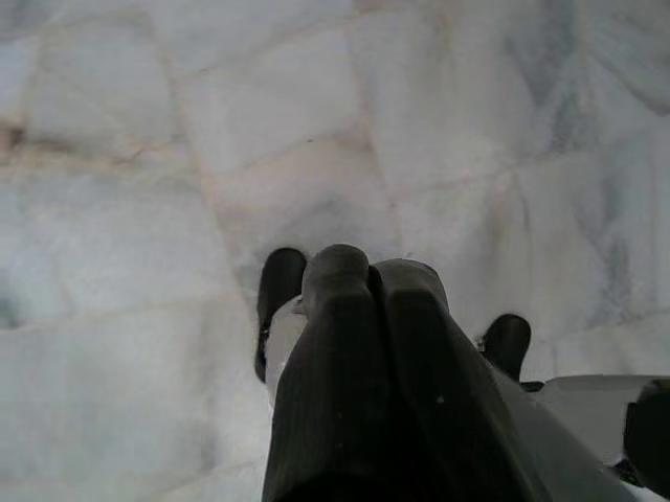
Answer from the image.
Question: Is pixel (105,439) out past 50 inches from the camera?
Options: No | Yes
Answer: No

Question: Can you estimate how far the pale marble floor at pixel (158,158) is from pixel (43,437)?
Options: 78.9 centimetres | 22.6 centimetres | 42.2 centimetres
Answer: 42.2 centimetres

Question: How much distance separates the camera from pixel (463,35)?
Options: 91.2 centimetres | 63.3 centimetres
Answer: 63.3 centimetres

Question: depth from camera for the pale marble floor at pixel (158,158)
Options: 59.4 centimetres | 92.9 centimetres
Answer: 59.4 centimetres

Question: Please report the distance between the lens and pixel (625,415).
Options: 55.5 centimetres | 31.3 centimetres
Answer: 31.3 centimetres

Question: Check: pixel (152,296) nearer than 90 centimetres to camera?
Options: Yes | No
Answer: Yes

